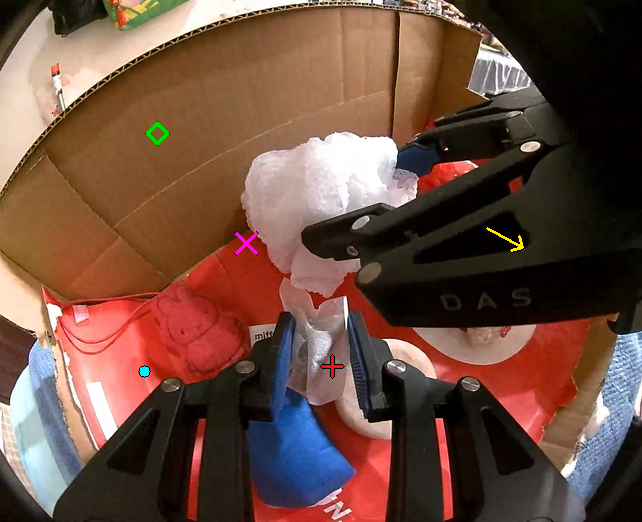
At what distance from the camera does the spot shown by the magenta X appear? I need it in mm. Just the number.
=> 171
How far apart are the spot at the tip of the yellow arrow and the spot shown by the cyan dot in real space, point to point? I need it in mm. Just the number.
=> 180
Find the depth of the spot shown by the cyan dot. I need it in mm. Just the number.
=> 111
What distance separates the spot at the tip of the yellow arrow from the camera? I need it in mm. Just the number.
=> 38
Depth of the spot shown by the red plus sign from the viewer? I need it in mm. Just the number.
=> 110
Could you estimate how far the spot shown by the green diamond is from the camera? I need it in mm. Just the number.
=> 87
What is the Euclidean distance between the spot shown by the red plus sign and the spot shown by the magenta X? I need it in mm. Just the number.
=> 104
